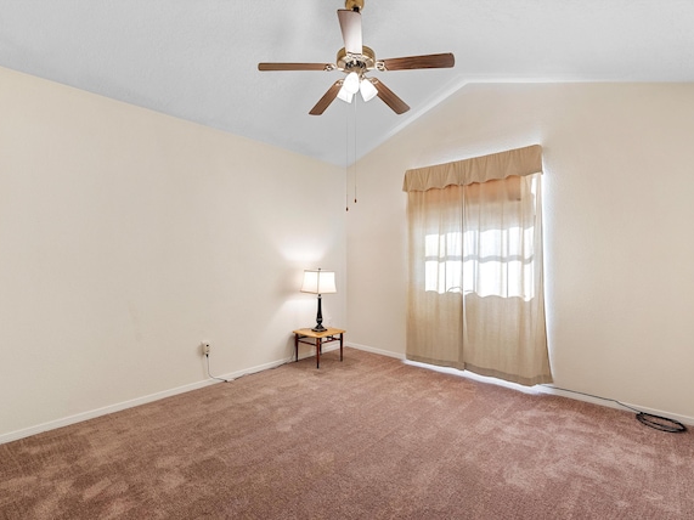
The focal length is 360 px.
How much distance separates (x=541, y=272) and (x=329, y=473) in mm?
2451

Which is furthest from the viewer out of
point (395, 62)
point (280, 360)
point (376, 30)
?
point (280, 360)

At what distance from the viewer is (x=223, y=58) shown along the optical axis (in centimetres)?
268

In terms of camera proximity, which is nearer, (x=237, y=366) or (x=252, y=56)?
(x=252, y=56)

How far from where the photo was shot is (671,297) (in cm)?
272

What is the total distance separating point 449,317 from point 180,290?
2677 mm

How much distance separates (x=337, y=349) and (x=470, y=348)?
1805 millimetres

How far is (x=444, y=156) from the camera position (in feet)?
13.1

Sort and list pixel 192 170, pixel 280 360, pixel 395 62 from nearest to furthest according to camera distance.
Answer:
pixel 395 62, pixel 192 170, pixel 280 360

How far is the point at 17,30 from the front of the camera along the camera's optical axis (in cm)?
215

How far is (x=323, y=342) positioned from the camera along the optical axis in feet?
14.8

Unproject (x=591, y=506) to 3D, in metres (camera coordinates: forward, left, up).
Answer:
(1.82, -1.22, -1.23)

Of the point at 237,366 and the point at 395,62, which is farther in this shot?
the point at 237,366

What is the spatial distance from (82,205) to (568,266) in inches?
156

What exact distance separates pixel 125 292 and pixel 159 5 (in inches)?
81.2

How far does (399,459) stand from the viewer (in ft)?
7.25

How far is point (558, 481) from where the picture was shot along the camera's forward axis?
2004 millimetres

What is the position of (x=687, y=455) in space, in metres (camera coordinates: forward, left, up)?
(2.27, -2.10, -1.21)

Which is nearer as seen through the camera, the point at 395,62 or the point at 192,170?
the point at 395,62

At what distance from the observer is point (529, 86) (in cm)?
339

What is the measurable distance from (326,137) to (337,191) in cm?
84

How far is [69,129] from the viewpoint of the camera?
104 inches

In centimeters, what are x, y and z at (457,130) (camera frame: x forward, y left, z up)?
(387, -118, 138)
